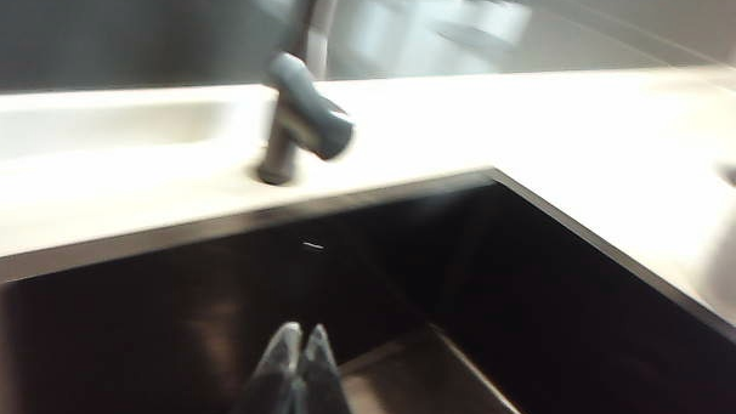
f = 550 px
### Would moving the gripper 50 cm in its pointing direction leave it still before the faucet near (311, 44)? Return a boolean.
False

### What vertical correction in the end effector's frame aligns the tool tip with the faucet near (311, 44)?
Down by 7.7 cm

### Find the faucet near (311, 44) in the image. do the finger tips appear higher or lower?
Lower

